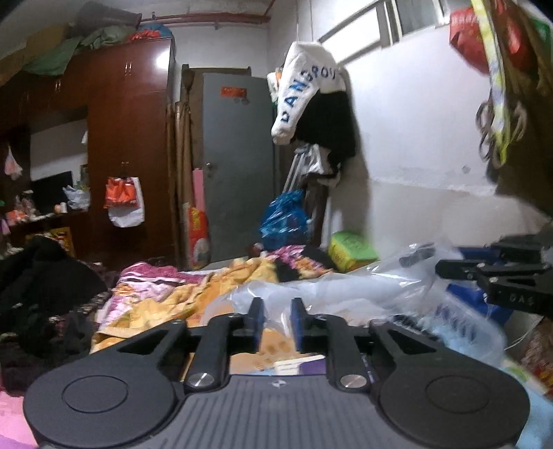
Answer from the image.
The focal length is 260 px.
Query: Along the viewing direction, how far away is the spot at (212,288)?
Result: Roughly 1.10 metres
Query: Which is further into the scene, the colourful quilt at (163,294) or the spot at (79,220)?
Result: The spot at (79,220)
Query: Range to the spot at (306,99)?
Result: Roughly 1.02 metres
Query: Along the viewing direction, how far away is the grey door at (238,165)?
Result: Roughly 2.50 metres
